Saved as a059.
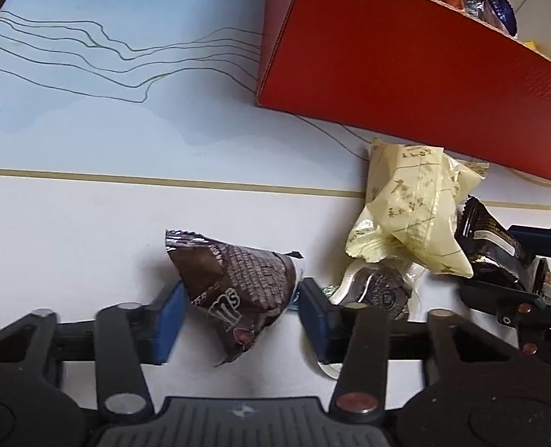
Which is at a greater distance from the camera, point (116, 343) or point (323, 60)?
point (323, 60)
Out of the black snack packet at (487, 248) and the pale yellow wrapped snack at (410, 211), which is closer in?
the pale yellow wrapped snack
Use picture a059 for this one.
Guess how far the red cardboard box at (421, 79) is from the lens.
roughly 18.3cm
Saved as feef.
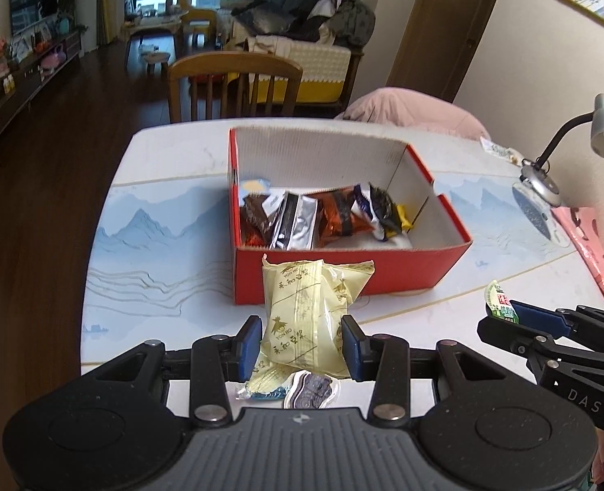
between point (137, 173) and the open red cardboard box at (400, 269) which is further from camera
point (137, 173)
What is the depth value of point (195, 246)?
roughly 38.2cm
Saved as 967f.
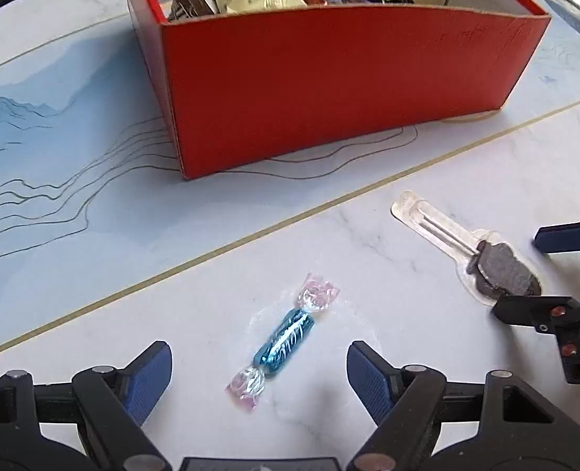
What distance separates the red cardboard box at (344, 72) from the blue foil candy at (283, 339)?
roughly 14.1cm
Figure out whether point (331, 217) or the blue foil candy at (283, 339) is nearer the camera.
the blue foil candy at (283, 339)
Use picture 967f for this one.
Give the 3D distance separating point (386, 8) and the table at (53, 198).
roughly 21.8cm
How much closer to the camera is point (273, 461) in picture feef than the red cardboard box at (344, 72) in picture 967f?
15.4cm
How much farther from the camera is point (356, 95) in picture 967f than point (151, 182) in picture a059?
2.9cm
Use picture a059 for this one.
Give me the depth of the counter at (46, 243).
roughly 16.9cm
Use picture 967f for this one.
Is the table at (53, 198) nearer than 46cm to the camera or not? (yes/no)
yes
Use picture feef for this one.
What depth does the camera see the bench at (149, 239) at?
roughly 37.2cm
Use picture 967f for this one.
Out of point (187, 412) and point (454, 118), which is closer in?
point (187, 412)
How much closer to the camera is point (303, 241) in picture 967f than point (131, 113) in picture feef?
167.2cm
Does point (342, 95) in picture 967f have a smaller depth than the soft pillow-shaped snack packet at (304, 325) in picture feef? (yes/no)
no
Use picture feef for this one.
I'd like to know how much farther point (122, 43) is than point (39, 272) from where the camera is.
roughly 202.5cm
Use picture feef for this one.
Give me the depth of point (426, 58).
roughly 205.0cm
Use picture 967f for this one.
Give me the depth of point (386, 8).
roughly 16.4cm
